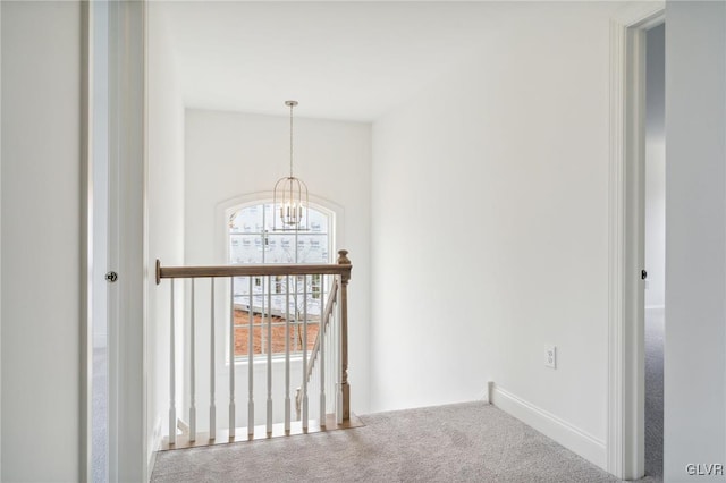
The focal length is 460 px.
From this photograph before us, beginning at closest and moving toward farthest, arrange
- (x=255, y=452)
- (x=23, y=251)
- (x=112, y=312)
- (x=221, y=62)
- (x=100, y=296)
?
(x=23, y=251) → (x=112, y=312) → (x=255, y=452) → (x=221, y=62) → (x=100, y=296)

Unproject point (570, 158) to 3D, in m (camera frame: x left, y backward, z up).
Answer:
(-1.09, -2.41, 0.44)

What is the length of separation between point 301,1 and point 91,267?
220 cm

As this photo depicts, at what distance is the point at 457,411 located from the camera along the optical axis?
2.89 m

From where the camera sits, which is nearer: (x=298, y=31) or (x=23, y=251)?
(x=23, y=251)

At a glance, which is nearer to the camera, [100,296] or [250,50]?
[250,50]

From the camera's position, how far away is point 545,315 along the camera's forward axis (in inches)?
103

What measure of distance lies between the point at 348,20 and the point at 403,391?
11.0ft

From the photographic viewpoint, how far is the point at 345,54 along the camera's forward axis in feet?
11.2

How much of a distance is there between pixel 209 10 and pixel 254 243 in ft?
9.58

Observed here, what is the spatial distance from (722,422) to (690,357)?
119mm

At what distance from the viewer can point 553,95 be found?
2539 millimetres

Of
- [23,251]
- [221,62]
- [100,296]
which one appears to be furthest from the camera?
[100,296]

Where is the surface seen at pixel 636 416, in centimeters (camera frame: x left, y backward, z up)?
(-125, -211, -80)

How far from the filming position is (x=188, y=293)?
4.75m

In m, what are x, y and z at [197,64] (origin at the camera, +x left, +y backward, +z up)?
(1.30, -3.63, 1.40)

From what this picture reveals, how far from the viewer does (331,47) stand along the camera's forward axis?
3275 mm

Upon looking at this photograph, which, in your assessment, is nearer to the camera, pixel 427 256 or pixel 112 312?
pixel 112 312

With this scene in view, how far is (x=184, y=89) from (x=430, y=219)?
256 centimetres

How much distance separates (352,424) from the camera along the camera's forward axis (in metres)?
2.64

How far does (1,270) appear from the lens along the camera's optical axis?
71 centimetres

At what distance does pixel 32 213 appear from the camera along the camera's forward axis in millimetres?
803

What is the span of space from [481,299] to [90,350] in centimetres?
266
